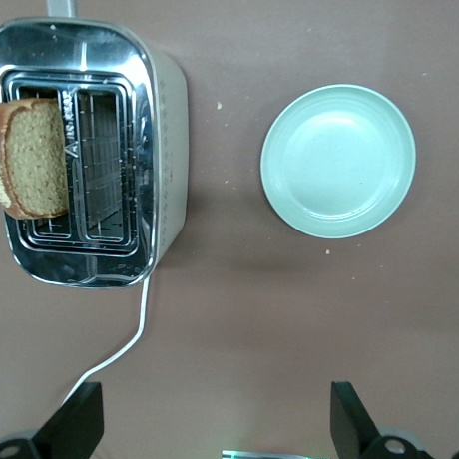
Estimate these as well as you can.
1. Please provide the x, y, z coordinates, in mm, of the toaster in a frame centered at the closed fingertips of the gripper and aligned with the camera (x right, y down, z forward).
-98, -195, 169
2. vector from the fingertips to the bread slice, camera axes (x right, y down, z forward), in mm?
-175, -159, 159
